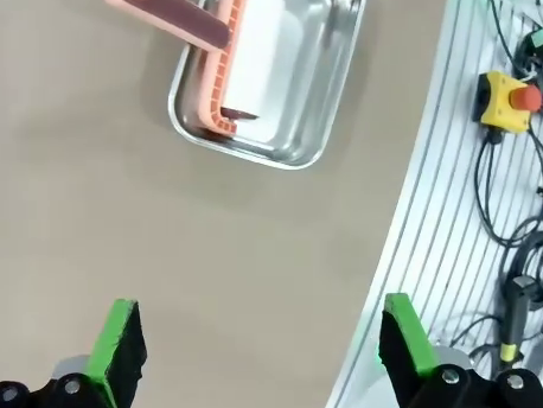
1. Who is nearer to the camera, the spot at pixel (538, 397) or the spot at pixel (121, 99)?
the spot at pixel (538, 397)
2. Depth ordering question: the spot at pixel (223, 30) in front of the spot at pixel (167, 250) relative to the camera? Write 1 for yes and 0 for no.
1
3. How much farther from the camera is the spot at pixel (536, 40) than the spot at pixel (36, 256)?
0.244 meters
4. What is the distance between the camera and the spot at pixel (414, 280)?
0.625 meters
